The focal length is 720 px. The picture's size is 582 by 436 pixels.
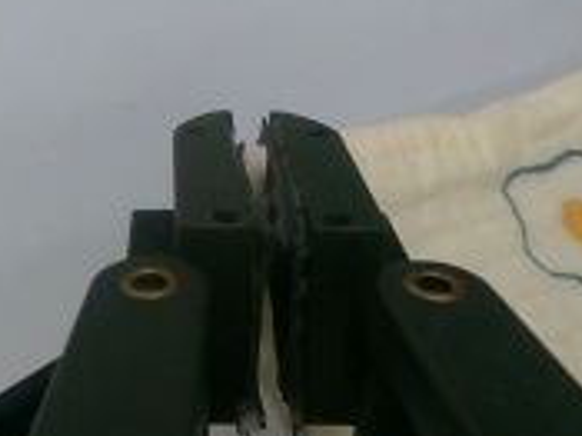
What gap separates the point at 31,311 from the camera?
0.515ft

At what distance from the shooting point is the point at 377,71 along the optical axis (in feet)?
0.687

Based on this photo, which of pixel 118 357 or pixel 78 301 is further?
pixel 78 301

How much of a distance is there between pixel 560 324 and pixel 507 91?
0.268 ft

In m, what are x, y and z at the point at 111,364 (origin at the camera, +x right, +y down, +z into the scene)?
(-0.017, 0.014, 0.066)

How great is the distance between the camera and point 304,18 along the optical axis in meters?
0.219

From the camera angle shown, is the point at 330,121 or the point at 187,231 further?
the point at 330,121

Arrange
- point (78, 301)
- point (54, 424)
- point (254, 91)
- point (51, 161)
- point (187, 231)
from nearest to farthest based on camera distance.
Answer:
point (54, 424) → point (187, 231) → point (78, 301) → point (51, 161) → point (254, 91)

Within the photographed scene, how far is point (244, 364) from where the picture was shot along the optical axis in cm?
8.5

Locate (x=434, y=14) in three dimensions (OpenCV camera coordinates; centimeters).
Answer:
(4.3, -6.2, 22.4)

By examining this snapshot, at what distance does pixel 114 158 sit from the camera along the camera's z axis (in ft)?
0.601

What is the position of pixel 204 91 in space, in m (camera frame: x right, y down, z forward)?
(-0.024, -0.035, 0.199)

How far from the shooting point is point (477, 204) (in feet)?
0.548

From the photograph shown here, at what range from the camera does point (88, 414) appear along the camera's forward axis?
60mm

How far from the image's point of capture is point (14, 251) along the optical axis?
0.541ft

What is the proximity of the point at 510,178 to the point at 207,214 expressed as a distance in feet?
0.331

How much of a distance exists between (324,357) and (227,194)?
0.077 ft

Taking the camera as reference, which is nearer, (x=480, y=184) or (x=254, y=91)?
(x=480, y=184)

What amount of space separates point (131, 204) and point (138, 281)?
0.099 meters

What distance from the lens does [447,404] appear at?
0.211 ft

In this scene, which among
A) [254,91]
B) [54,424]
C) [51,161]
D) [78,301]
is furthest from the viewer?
[254,91]
